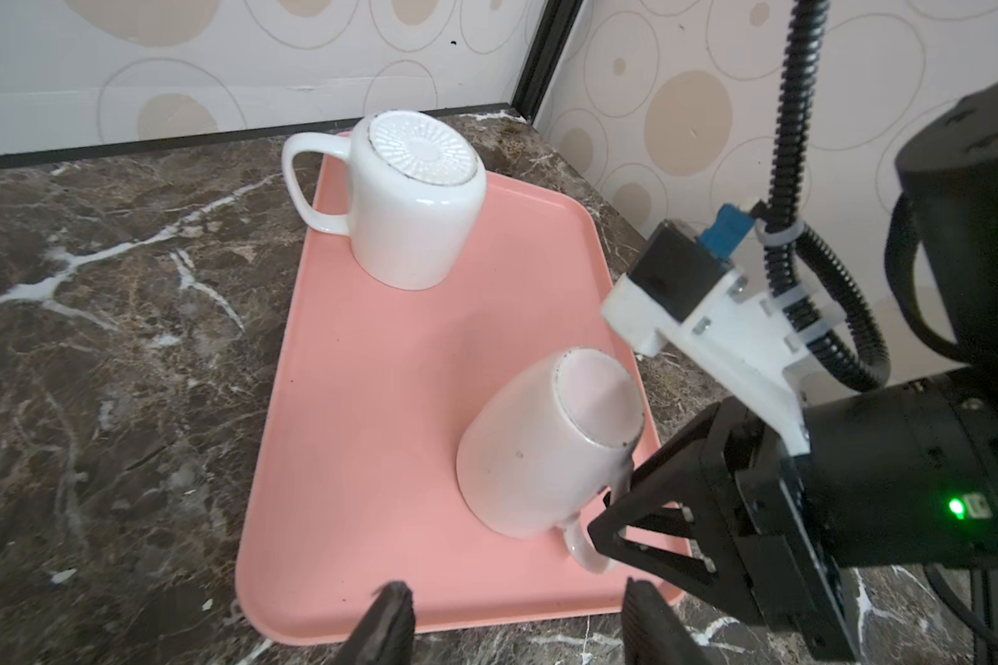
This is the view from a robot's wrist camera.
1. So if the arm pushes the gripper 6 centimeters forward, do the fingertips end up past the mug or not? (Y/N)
N
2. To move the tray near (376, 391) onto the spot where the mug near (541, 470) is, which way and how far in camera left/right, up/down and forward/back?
10.3 centimeters to the right, 3.2 centimeters down and 6.7 centimeters back
